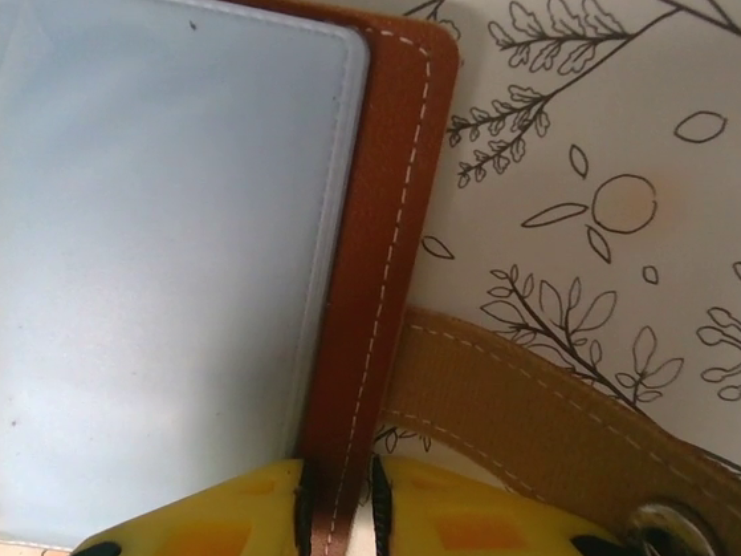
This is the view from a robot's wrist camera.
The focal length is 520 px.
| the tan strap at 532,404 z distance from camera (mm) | 79 |
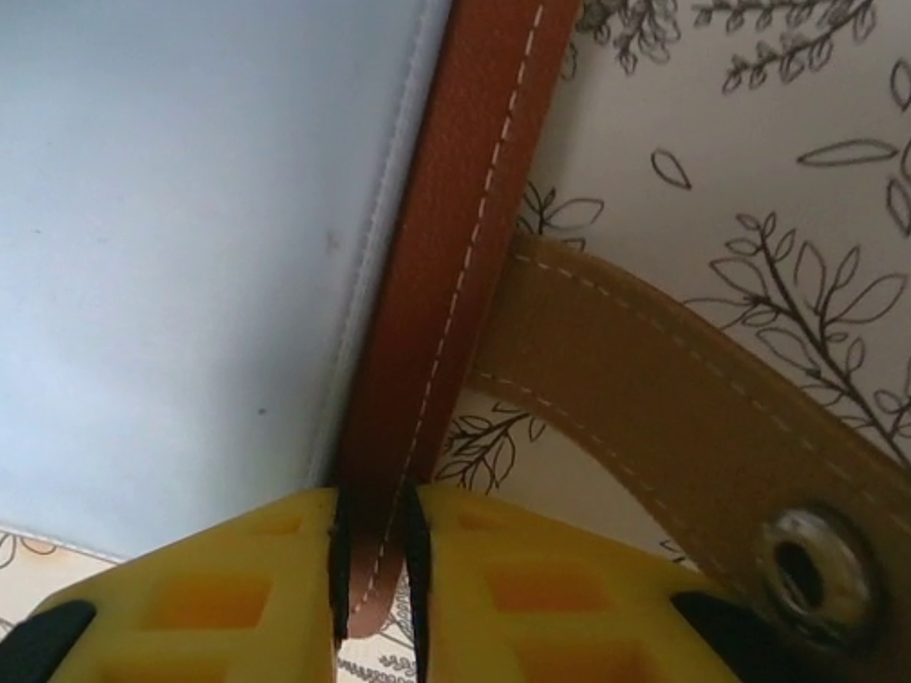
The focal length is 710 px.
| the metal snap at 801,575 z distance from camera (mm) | 65 |
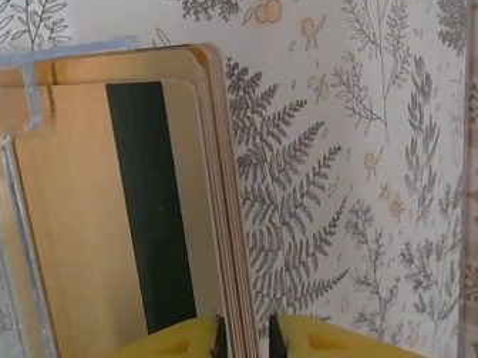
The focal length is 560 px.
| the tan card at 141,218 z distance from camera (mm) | 106 |
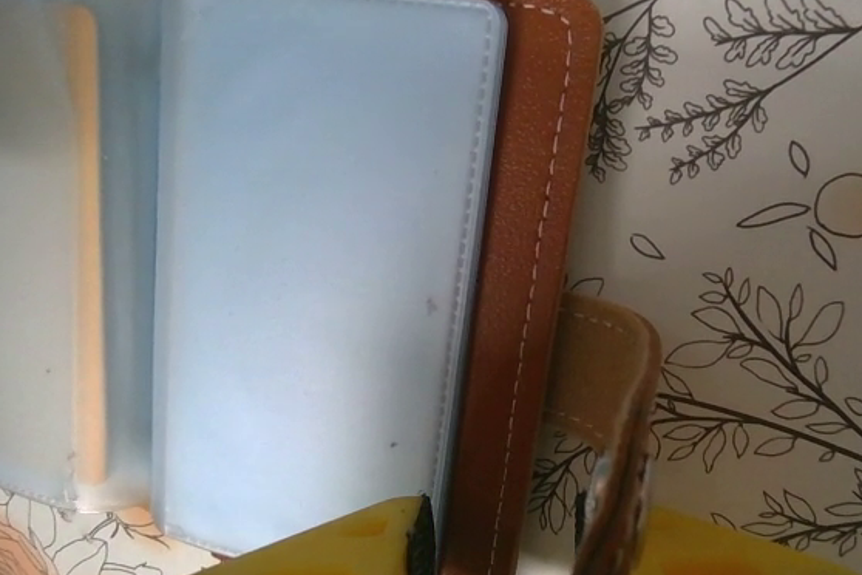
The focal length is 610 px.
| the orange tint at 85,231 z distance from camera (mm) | 107 |
